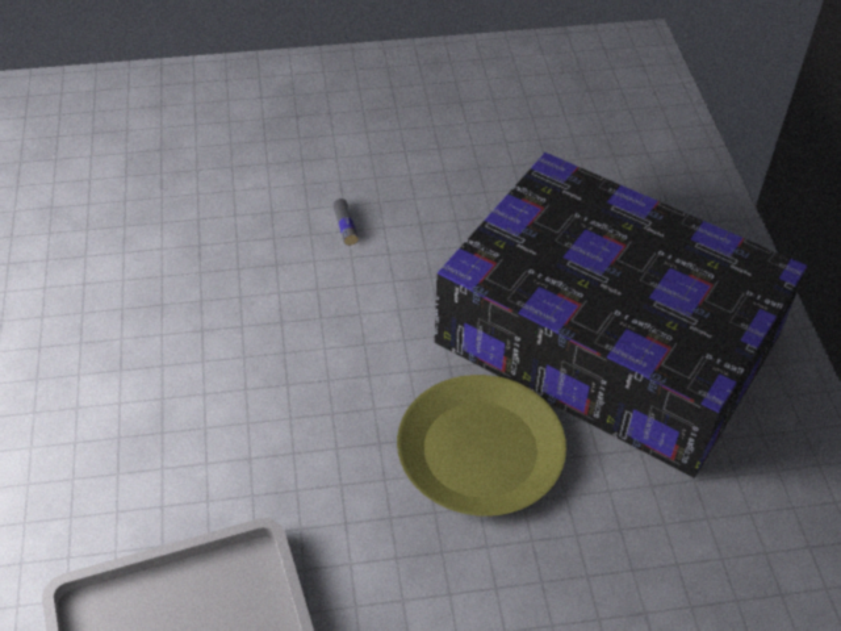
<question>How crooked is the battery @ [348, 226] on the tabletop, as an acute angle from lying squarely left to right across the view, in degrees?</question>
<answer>About 76 degrees.</answer>
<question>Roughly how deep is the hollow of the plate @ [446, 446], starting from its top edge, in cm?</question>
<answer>About 0.9cm.</answer>
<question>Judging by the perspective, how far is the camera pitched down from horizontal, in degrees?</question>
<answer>About 50 degrees.</answer>
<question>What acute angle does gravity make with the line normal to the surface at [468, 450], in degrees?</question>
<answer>About 0 degrees.</answer>
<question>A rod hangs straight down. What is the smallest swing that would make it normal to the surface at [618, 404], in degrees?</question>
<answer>About 90 degrees.</answer>
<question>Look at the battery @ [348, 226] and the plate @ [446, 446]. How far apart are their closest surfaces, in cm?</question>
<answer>About 18.5cm.</answer>
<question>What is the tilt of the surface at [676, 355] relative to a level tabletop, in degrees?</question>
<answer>About 0 degrees.</answer>
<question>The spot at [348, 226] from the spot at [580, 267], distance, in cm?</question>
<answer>About 24.2cm.</answer>
